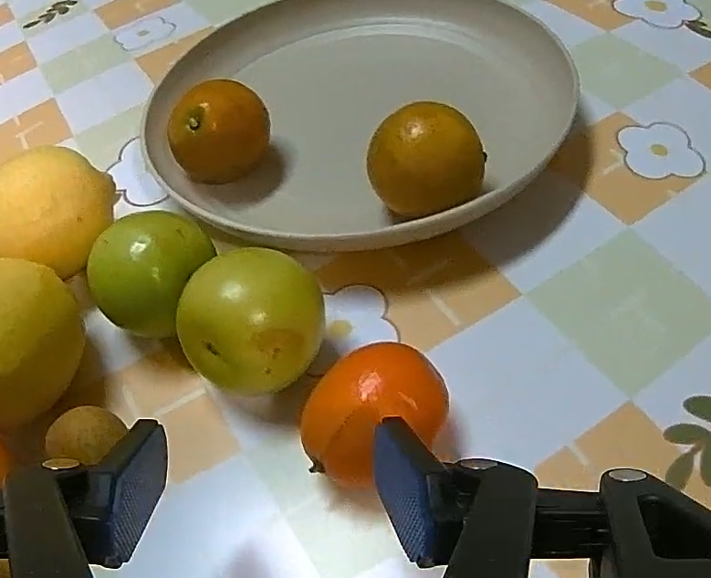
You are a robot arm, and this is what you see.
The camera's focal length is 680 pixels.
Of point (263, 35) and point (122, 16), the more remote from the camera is point (122, 16).
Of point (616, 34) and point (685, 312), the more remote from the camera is point (616, 34).
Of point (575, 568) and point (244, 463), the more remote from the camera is point (244, 463).
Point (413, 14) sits 34.8 centimeters from the camera.
